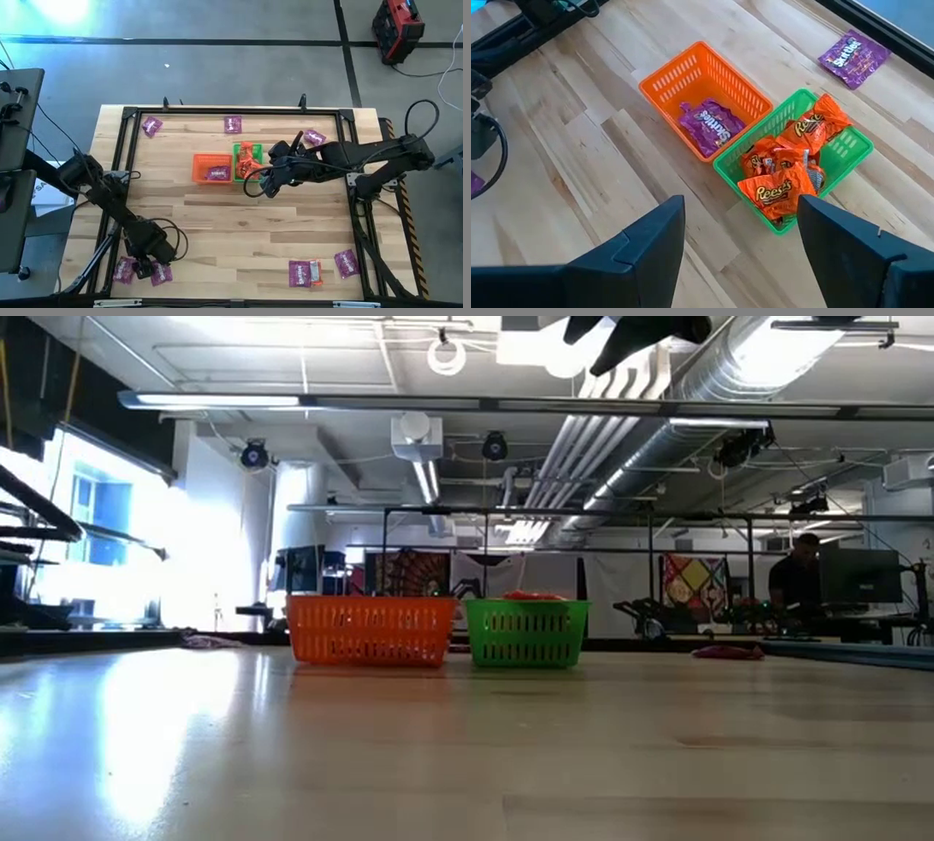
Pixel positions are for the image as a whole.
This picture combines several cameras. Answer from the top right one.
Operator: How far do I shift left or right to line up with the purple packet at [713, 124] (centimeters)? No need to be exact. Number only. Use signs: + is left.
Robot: 2
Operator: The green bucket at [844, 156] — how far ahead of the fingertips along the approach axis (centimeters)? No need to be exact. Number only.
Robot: 25
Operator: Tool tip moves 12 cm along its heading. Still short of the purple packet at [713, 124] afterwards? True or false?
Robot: True
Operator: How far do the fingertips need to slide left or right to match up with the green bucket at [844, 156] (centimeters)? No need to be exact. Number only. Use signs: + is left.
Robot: -15
